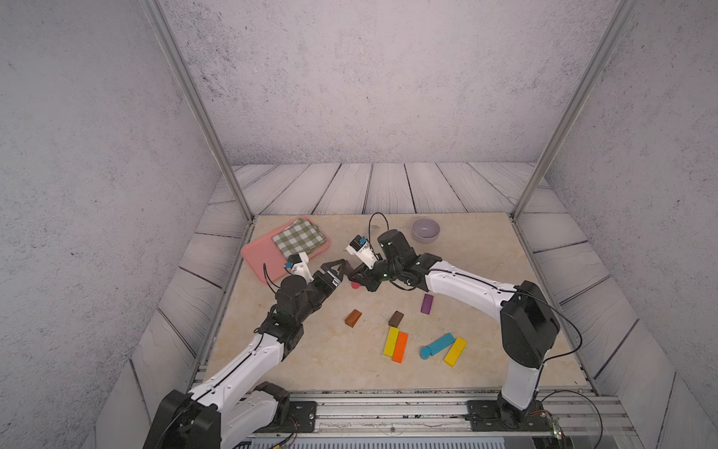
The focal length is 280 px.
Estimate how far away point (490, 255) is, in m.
1.10
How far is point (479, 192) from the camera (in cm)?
119.3
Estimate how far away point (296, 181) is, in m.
1.14
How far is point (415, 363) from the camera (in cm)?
84.3
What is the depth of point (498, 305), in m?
0.50
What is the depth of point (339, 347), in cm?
87.2
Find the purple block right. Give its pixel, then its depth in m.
(428, 300), 0.959 m
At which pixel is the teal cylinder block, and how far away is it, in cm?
(448, 339), 88.6 cm
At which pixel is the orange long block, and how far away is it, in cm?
(399, 351), 85.6 cm
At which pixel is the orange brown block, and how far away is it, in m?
(352, 320), 0.911 m
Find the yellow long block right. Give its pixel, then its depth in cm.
(454, 351), 85.0 cm
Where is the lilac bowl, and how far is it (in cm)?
(426, 231), 113.7 cm
